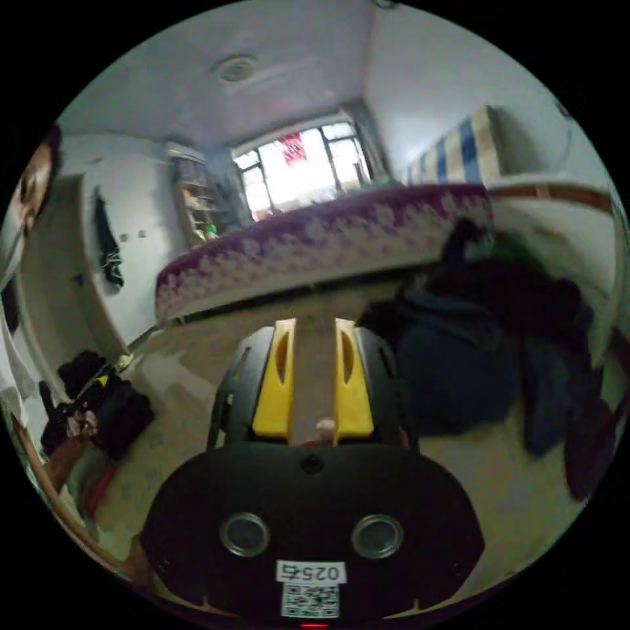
Need depth of point (289, 308) from the camera. A rough figure will do. Write numbers in words.
Answer: One thousand three hundred seventy-five millimetres
distance camera point (468, 233)
A rough figure will do. Write numbers in words.
Answer: Eight hundred twenty millimetres
What is the distance between the camera and point (306, 392)? A rough figure will do. Write numbers in words.
Answer: Six hundred eighty-five millimetres
